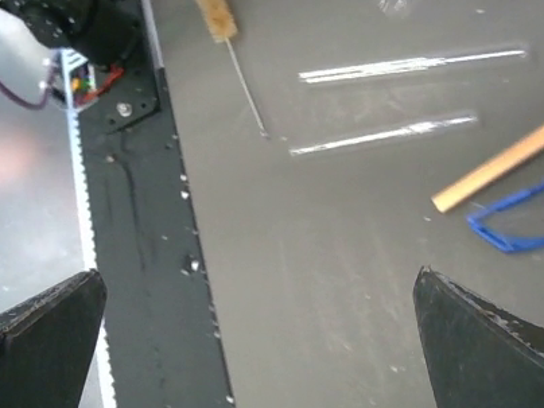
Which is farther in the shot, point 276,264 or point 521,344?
point 276,264

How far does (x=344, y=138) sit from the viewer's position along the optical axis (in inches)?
17.16

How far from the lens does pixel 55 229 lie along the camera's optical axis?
0.549m

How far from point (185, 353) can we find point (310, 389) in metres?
0.116

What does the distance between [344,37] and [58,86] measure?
33.7 centimetres

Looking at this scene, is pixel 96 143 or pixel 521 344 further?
pixel 96 143

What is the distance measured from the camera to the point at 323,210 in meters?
0.429

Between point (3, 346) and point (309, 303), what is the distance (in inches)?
13.33

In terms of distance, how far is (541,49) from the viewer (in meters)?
0.384

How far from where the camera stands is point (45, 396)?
10.9 centimetres

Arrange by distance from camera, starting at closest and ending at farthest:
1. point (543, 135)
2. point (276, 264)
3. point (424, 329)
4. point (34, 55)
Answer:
point (424, 329), point (543, 135), point (276, 264), point (34, 55)

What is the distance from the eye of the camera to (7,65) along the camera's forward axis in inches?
25.67

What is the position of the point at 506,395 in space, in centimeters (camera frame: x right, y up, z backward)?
(4.2, -3.4, -9.3)

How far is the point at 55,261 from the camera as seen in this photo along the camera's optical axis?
538 millimetres

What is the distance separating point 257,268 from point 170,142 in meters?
0.160

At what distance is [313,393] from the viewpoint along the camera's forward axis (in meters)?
0.399

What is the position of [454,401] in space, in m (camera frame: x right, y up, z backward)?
(0.041, -0.045, -0.118)

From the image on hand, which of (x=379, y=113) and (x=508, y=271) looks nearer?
(x=508, y=271)

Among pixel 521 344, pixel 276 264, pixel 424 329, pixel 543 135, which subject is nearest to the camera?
pixel 521 344

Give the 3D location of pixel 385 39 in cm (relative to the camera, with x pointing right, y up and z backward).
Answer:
(9.5, 13.6, -44.0)

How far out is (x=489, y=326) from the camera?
0.101 metres

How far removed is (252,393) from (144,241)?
0.174 metres

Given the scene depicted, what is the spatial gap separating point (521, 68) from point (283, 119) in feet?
0.631
